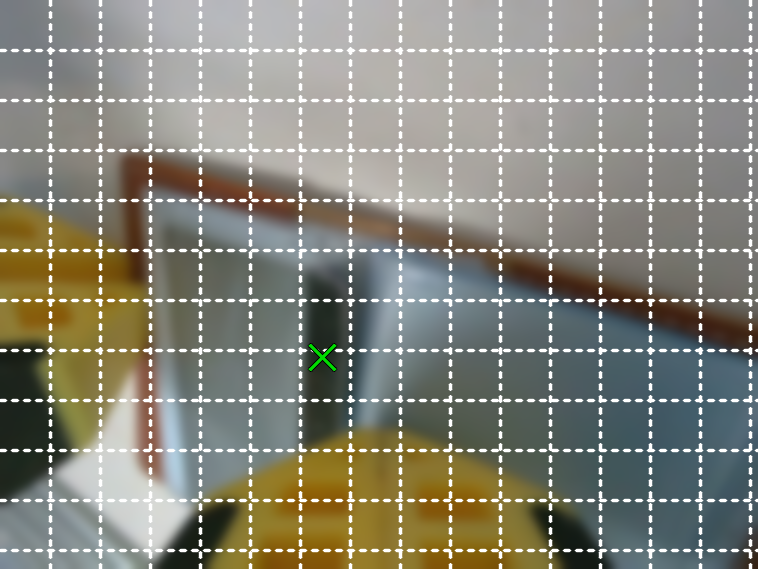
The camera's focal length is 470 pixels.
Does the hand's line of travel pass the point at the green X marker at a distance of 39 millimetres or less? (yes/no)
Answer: Yes
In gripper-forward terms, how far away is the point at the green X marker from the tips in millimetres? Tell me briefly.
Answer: 11 millimetres.
